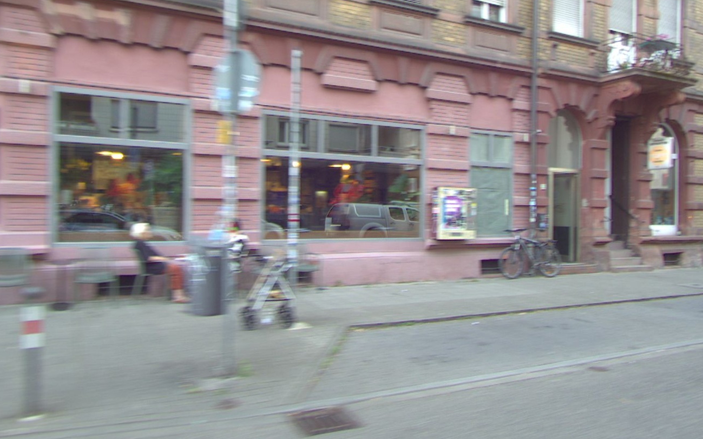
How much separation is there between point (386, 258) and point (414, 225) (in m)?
1.05

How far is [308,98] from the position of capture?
9752 mm

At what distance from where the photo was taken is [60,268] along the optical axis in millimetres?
7492

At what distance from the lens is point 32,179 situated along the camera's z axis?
738 centimetres

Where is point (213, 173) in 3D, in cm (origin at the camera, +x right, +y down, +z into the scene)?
(-229, -74, 869)

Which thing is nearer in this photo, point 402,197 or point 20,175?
point 20,175

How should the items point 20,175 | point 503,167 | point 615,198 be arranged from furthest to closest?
point 615,198
point 503,167
point 20,175

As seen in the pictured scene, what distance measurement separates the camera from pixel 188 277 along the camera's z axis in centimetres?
478

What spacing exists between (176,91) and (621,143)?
38.3 ft

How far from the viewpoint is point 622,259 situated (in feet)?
45.2

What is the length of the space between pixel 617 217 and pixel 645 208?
0.73 m

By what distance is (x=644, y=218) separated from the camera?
14.4 metres

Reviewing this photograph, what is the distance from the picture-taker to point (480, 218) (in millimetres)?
11853

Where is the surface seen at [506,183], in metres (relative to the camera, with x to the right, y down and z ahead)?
(3.46, -0.77, 12.17)

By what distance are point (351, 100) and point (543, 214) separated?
17.5ft

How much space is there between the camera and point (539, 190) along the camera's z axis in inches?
491

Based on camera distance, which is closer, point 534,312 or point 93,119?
point 534,312

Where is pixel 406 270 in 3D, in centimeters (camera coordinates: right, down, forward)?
(109, 98, 1071)

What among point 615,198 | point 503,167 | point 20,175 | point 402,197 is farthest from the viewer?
point 615,198

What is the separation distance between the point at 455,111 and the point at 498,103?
4.22ft

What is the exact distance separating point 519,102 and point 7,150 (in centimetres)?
1013

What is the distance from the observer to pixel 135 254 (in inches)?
301
